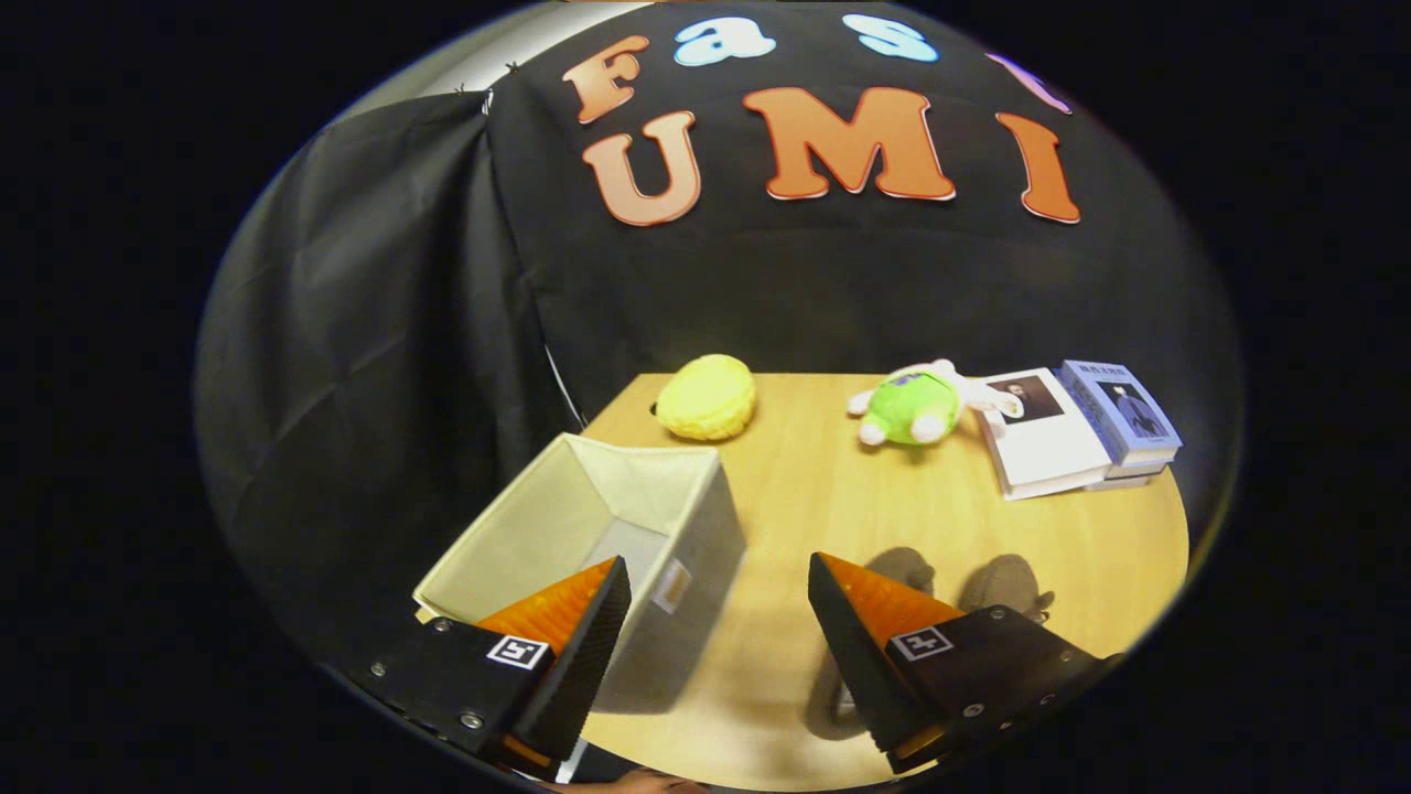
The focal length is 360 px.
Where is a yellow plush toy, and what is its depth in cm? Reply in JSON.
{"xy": [707, 397], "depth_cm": 53.2}
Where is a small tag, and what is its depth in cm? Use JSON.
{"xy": [670, 585], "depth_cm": 22.1}
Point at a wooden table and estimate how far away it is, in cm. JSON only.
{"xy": [816, 507], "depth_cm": 42.2}
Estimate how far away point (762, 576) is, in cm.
35.0
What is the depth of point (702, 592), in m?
0.27
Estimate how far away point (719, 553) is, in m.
0.30
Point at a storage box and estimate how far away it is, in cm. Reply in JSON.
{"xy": [601, 529], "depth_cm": 41.5}
